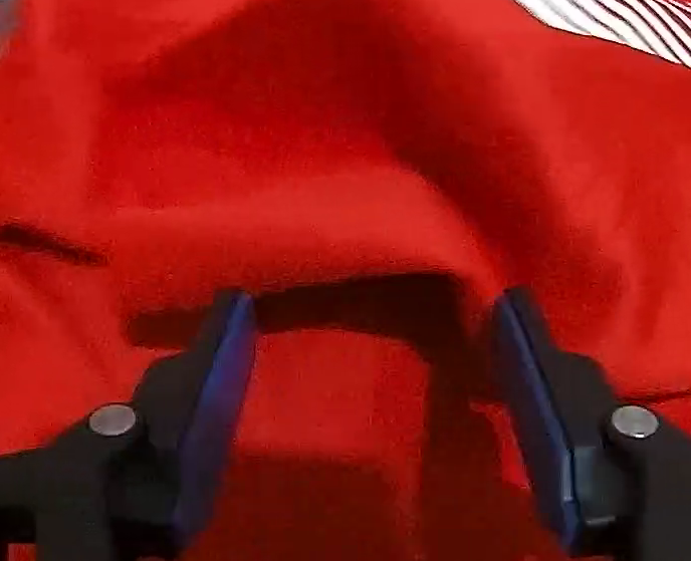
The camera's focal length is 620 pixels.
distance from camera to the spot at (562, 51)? 14.6 cm
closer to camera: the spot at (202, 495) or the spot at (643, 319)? the spot at (202, 495)
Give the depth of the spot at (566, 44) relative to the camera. 14.7 cm
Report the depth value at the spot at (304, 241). 14.3 cm
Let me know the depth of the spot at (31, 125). 16.5 cm
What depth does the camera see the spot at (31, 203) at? 16.1 cm
